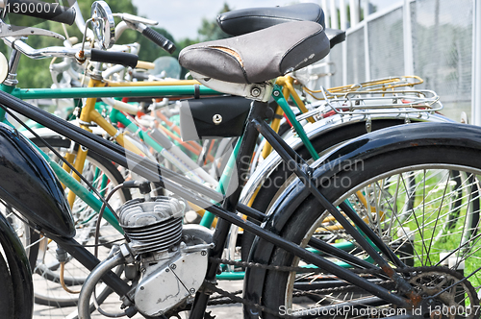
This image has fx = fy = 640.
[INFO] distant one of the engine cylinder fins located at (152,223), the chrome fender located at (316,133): the chrome fender
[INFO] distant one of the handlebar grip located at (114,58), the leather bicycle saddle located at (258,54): the handlebar grip
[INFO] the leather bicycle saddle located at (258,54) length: 27 centimeters
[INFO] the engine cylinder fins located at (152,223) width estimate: 11 centimeters
